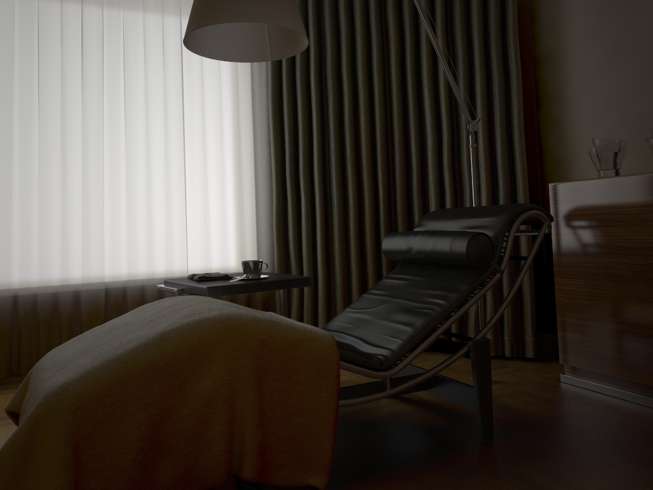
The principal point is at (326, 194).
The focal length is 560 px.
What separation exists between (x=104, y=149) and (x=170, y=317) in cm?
186

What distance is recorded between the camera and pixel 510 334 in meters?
2.94

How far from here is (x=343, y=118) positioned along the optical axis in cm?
342

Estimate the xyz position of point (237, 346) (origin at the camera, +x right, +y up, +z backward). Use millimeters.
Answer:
(-241, -410, -1523)

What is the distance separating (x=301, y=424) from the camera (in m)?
1.58

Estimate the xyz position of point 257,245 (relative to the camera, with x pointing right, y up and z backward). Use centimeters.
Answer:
(-42, -32, -348)

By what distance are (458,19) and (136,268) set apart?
229cm

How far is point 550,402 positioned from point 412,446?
73 centimetres

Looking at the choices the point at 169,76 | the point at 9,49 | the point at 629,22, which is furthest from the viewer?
the point at 169,76

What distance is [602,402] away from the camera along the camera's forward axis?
223 cm

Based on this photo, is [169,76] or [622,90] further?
[169,76]

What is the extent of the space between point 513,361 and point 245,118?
2096 millimetres

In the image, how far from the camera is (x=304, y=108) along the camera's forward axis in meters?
3.41

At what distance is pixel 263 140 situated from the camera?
3.57 metres

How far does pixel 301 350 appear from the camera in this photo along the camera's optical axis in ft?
5.28

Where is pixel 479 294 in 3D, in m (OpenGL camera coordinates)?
(0.52, -0.34, -1.93)

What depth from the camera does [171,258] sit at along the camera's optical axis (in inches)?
128

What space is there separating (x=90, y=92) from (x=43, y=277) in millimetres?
1033

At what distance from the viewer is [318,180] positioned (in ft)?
11.0

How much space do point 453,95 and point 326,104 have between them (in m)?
0.76

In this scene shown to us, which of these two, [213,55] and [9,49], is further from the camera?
[9,49]

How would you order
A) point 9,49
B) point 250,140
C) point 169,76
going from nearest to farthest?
point 9,49 → point 169,76 → point 250,140

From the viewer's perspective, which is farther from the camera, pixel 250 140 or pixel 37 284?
pixel 250 140
